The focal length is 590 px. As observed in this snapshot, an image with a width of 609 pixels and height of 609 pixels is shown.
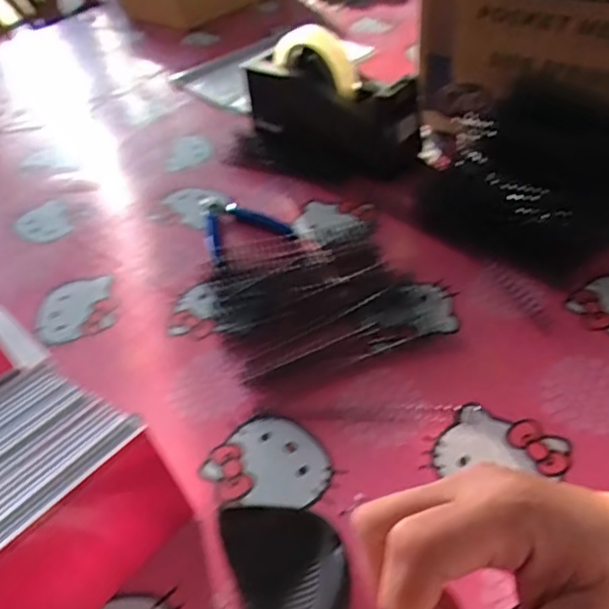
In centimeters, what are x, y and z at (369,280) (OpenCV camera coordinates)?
(5.3, -2.0, 48.7)

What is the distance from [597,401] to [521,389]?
0.166ft

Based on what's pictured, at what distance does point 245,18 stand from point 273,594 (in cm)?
109.0

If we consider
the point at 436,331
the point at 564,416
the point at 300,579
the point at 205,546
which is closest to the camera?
the point at 300,579

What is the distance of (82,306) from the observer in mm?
533

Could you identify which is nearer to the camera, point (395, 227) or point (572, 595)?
point (572, 595)

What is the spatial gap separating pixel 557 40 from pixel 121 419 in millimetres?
507

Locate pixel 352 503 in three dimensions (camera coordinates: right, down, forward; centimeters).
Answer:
(3.0, 12.6, 37.4)

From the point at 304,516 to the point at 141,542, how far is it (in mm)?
99

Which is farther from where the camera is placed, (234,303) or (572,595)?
(234,303)

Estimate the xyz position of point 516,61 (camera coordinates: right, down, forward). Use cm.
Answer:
(20.7, -23.6, 57.6)

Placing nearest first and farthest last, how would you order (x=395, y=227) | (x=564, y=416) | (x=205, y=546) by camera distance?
1. (x=205, y=546)
2. (x=564, y=416)
3. (x=395, y=227)

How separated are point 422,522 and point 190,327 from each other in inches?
13.90

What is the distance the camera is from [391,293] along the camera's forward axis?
0.485m

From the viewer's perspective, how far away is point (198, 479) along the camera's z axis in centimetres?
39.6

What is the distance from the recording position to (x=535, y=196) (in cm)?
50.1

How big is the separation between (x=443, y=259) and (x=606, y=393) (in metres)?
0.175

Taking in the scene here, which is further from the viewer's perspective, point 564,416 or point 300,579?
point 564,416

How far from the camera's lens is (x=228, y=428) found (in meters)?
0.424

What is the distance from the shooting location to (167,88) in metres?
0.873

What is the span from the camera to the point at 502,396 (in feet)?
1.371

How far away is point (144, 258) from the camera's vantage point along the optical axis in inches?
22.69

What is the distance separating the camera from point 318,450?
0.402 m
